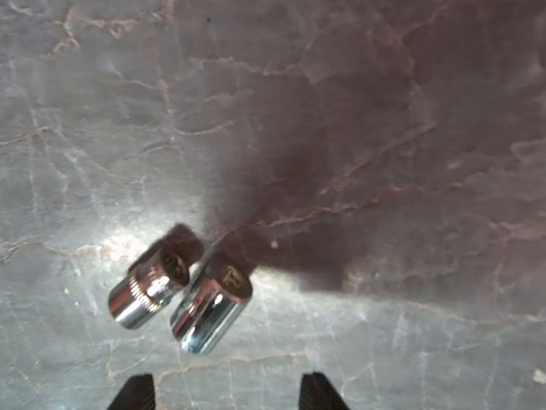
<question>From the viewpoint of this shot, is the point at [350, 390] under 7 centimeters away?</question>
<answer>no</answer>
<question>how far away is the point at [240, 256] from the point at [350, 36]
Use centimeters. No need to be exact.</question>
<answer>7 centimeters</answer>
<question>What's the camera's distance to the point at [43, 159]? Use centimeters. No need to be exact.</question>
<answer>11 centimeters</answer>
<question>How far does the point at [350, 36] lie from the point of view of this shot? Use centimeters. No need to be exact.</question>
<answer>10 centimeters</answer>
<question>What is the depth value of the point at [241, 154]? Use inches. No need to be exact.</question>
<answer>4 inches</answer>
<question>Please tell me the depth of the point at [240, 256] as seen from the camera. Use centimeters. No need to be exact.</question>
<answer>12 centimeters</answer>
